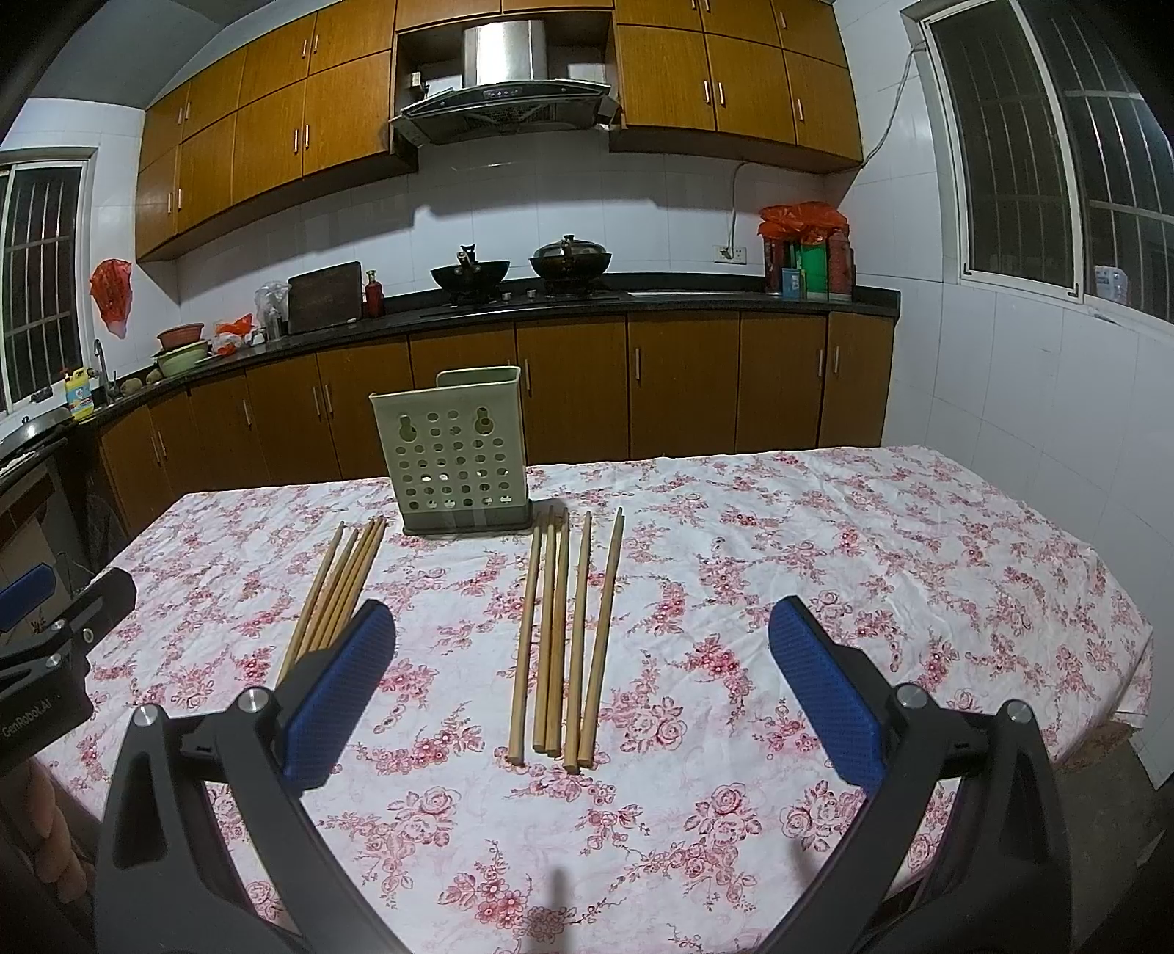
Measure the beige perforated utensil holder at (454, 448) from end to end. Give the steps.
Real size ≈ 15.6 cm
Edge pixels: (444, 371), (456, 530)
Size in pixels = √((456 − 444)² + (530 − 371)²) = 159 px
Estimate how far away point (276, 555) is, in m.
0.388
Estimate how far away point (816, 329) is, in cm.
151.0
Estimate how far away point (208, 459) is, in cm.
154.3
